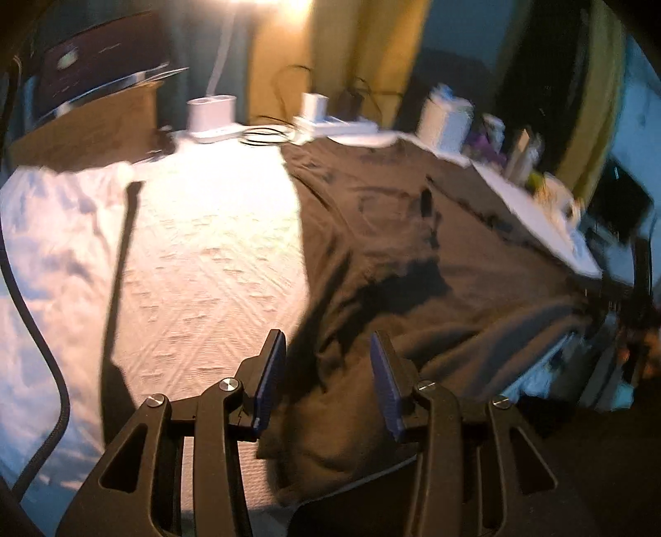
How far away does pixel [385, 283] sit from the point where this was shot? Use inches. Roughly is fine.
8 inches
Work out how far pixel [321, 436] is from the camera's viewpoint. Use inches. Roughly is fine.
5 inches
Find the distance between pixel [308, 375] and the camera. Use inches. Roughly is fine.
6 inches
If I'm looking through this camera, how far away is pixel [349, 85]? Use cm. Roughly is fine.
44 centimetres
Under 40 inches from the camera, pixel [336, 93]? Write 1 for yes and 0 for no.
1
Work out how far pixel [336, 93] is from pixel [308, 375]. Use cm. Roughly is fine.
56 centimetres
